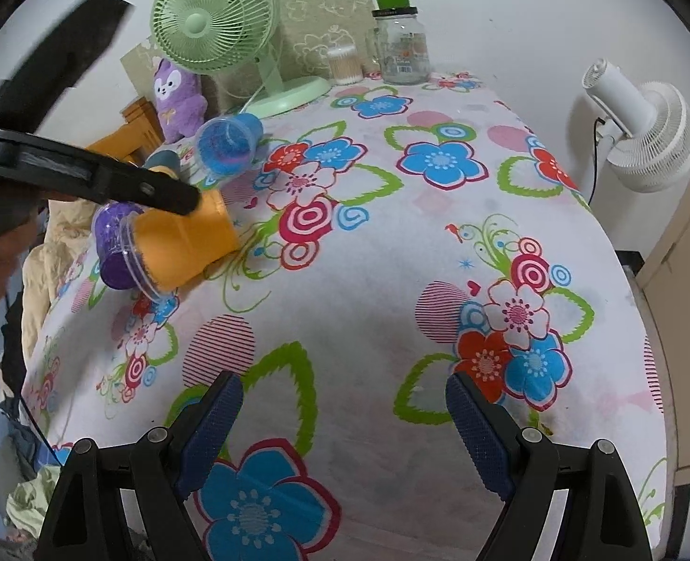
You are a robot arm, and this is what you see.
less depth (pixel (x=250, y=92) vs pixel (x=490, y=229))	pixel (x=490, y=229)
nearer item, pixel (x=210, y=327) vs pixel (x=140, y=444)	pixel (x=140, y=444)
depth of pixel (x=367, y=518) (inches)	3.9
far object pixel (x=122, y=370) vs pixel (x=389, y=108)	pixel (x=389, y=108)
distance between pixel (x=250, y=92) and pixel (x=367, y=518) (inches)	28.4
